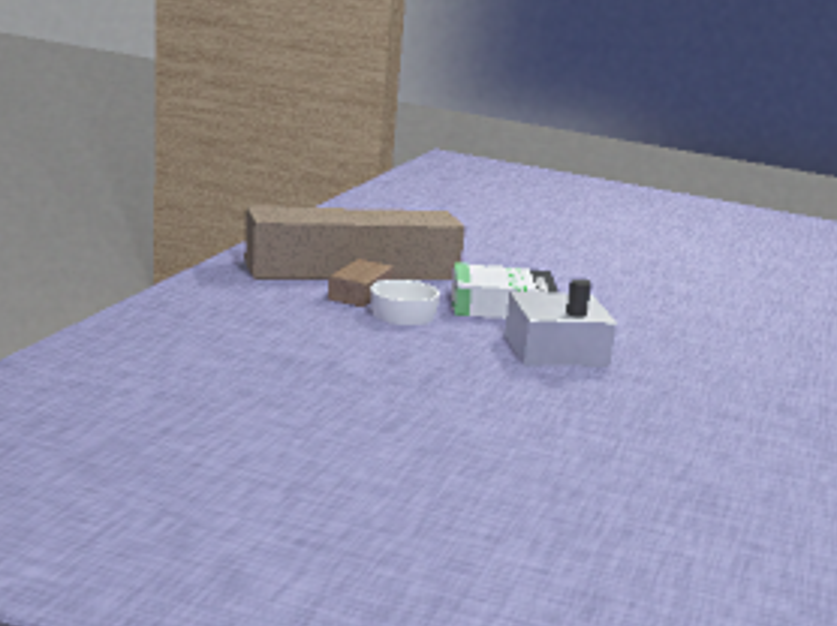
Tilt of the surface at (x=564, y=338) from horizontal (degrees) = 89
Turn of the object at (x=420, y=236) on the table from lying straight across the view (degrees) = 15
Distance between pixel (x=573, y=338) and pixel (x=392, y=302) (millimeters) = 141
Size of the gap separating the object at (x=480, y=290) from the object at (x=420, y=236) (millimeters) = 32
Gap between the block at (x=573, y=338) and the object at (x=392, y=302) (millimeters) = 55
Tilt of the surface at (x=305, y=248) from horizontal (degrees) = 90
